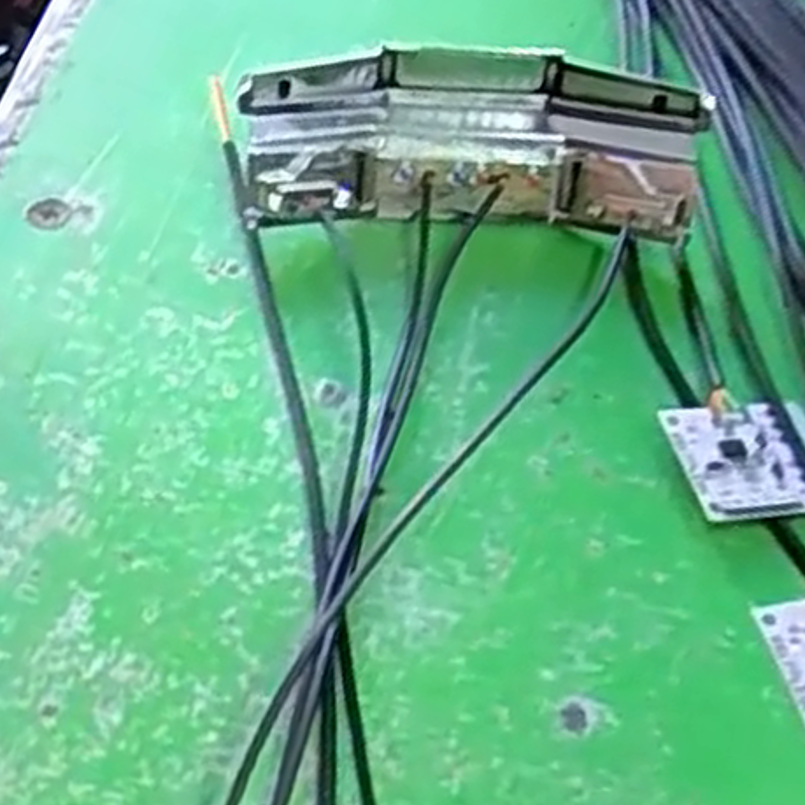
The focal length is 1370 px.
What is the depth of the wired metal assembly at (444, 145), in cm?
30.2
